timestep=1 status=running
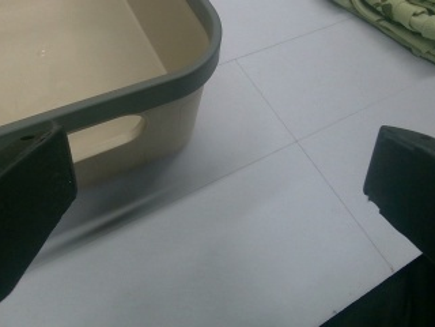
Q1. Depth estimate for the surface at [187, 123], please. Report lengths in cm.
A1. 18

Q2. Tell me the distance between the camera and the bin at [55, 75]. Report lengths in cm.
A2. 23

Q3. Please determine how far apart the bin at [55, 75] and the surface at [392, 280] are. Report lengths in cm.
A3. 28

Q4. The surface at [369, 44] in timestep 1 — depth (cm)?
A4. 29

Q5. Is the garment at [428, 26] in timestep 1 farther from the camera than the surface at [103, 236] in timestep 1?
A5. Yes.

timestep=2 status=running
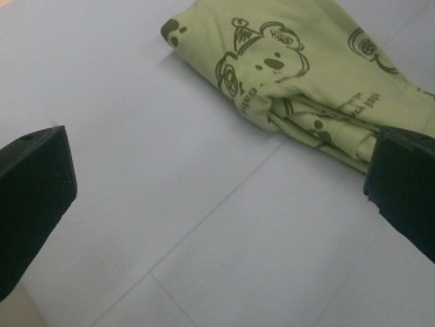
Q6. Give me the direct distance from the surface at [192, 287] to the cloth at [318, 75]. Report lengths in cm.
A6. 18

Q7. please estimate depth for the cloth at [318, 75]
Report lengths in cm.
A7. 24

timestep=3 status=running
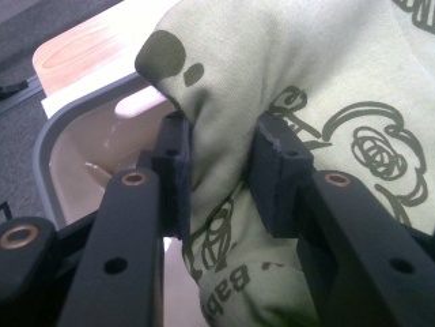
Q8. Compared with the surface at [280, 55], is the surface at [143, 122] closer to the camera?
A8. No.

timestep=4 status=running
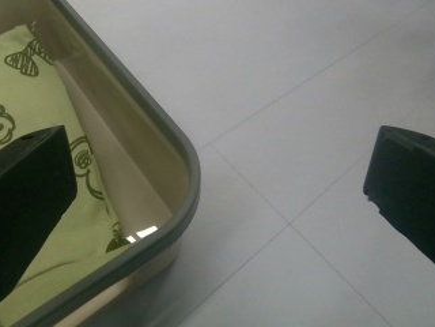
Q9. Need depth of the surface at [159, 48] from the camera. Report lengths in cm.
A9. 32

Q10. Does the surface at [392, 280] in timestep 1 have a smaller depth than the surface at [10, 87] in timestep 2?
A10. Yes.

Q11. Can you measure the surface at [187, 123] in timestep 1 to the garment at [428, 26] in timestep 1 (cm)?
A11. 24

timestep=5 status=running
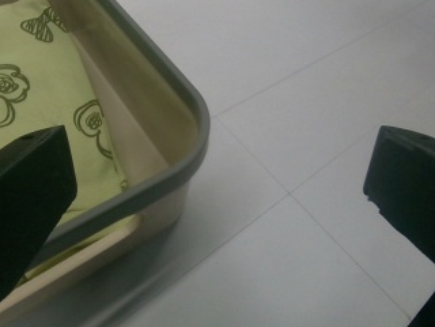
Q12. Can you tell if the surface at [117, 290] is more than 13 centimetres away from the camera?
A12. Yes.

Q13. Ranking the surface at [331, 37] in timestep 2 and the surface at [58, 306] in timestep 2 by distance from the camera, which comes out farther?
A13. surface at [331, 37] in timestep 2

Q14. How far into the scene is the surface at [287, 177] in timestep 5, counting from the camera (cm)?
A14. 24

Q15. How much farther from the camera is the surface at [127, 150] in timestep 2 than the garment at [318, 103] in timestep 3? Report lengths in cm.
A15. 12

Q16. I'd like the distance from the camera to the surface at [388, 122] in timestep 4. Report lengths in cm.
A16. 29

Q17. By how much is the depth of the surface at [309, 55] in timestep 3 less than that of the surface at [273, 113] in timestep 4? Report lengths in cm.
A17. 18

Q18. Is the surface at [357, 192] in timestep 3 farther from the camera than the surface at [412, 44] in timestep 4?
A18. No.

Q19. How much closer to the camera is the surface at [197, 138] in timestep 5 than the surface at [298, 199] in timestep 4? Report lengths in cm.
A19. 9

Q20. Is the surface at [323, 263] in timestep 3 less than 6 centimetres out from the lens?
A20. No.

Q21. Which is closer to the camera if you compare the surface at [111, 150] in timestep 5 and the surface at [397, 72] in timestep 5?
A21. surface at [111, 150] in timestep 5

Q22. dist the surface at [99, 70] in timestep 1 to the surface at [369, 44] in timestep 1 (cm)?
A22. 25

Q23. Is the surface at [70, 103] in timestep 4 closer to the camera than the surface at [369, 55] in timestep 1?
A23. Yes.

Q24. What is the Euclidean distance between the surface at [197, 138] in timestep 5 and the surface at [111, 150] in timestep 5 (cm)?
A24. 9

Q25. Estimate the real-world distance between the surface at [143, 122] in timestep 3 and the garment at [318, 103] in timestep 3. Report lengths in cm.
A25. 14

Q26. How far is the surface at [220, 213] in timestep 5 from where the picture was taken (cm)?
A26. 21

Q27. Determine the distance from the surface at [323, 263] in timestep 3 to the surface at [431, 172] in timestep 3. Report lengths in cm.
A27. 6

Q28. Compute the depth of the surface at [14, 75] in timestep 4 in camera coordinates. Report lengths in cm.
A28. 22

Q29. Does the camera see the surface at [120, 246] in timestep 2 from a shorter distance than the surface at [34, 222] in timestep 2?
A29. No.

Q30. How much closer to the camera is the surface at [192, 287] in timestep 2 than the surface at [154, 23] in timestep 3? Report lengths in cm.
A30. 16

